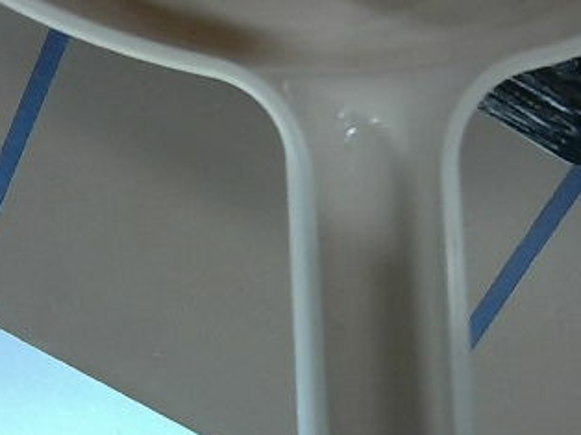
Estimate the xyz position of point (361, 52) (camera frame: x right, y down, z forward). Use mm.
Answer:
(16, -38, 195)

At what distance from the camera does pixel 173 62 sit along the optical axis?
0.164 metres

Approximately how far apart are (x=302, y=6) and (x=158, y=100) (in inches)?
8.09

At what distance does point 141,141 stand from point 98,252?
6.2cm

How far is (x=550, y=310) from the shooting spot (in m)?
0.399

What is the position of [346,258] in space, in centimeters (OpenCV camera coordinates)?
(0.9, 0.7, 14.3)

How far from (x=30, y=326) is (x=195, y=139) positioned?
0.135 m

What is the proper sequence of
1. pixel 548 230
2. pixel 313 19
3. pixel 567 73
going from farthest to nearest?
pixel 548 230 > pixel 567 73 > pixel 313 19

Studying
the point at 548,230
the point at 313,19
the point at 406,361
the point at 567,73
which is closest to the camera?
the point at 406,361

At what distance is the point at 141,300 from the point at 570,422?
0.219 m

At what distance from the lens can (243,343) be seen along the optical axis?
0.429 m

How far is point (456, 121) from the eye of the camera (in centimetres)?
14.7

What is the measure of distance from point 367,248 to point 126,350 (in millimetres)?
319

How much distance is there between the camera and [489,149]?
1.245ft

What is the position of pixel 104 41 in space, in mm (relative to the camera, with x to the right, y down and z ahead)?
(-35, -33, 163)

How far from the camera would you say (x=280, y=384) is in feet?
1.419

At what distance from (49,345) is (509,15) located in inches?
12.81

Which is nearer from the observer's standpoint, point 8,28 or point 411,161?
point 411,161

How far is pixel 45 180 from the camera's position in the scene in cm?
41.8

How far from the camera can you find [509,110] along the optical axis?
0.272 m

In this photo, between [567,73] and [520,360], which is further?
[520,360]

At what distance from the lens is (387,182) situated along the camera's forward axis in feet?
0.474

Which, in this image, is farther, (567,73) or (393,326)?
(567,73)
